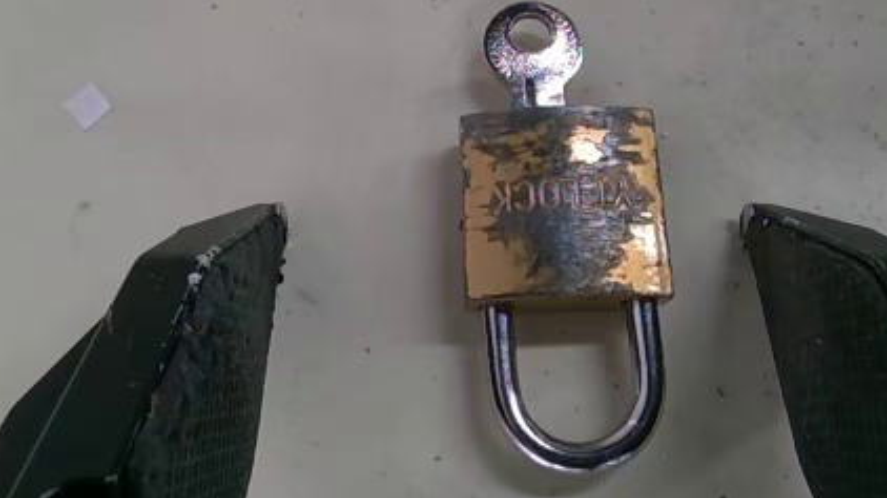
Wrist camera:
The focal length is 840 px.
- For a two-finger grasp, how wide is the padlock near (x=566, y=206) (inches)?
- roughly 0.9 in
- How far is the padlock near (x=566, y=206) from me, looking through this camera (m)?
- roughly 0.095 m
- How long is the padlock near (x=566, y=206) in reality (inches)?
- roughly 2.3 in
